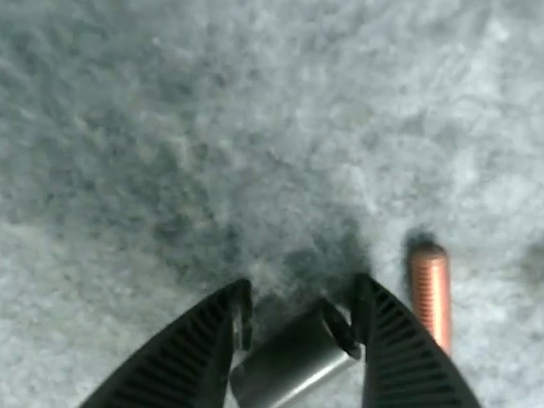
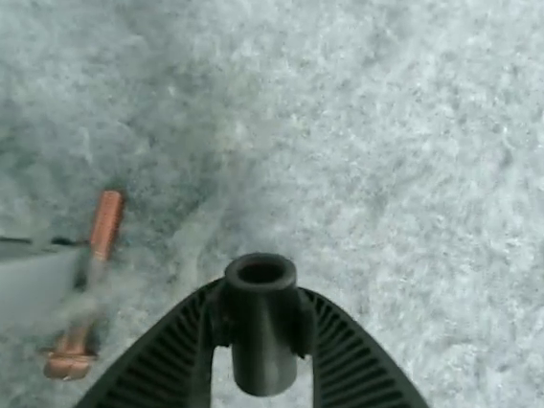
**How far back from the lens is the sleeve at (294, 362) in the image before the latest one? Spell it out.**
Five inches.

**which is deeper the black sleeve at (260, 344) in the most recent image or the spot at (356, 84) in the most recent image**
The spot at (356, 84) in the most recent image.

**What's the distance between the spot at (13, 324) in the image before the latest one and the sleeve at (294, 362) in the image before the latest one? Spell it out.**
Four inches.

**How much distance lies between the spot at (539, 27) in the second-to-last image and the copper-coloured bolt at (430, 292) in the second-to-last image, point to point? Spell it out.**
Three inches.

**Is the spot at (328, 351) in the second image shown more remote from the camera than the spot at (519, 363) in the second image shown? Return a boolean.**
False

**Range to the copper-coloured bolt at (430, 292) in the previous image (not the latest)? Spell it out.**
Five inches.

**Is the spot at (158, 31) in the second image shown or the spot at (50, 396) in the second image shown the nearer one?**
The spot at (50, 396) in the second image shown.

